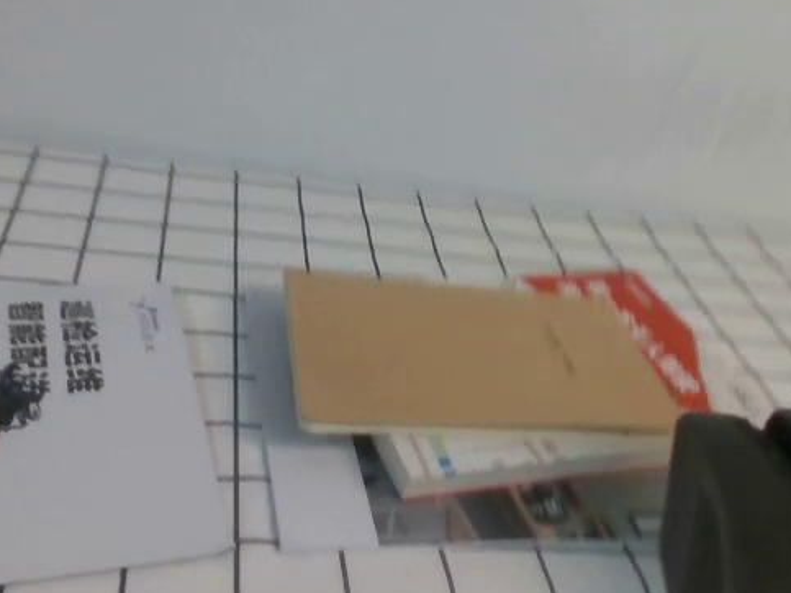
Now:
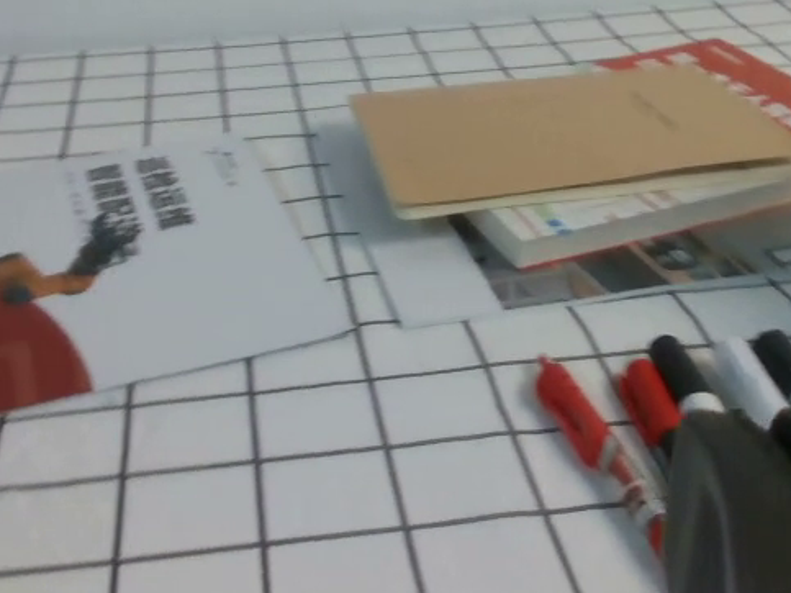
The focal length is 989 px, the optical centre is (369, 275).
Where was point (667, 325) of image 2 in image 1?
[524, 587]
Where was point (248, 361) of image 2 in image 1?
[123, 572]
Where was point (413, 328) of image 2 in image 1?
[290, 553]
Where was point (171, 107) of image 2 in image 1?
[110, 235]
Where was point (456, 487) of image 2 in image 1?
out of view
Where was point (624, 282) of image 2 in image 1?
[496, 529]
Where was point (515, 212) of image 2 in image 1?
[411, 441]
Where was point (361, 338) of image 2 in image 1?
[238, 559]
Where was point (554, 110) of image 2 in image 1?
[468, 330]
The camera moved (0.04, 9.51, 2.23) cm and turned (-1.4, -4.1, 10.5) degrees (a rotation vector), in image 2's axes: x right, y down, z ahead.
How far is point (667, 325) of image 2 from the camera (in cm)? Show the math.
Same point in image 1: (524, 587)
Lens distortion: small
With the camera's turn undone = (524, 587) rotated by (1.4, 4.1, -10.5) degrees = (649, 525)
Disparity in y = 525 − 325 = 200 px
Pixels from centre = 525 − 275 = 250 px
Depth = (focal length × move down − pixels from centre × move ahead) ÷ disparity = (989 × 9.51 − 250 × 2.23) ÷ 200 = (9405.39 − 557.5) ÷ 200 = 8847.89 ÷ 200 = 44.2 cm
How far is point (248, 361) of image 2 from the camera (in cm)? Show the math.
Same point in image 1: (123, 572)
Lens distortion: small
With the camera's turn undone = (123, 572) rotated by (1.4, 4.1, -10.5) degrees = (253, 575)
Disparity in y = 575 − 361 = 214 px
Pixels from centre = 575 − 275 = 300 px
Depth = (focal length × move down − pixels from centre × move ahead) ÷ disparity = (989 × 9.51 − 300 × 2.23) ÷ 214 = (9405.39 − 669) ÷ 214 = 8736.39 ÷ 214 = 40.8 cm
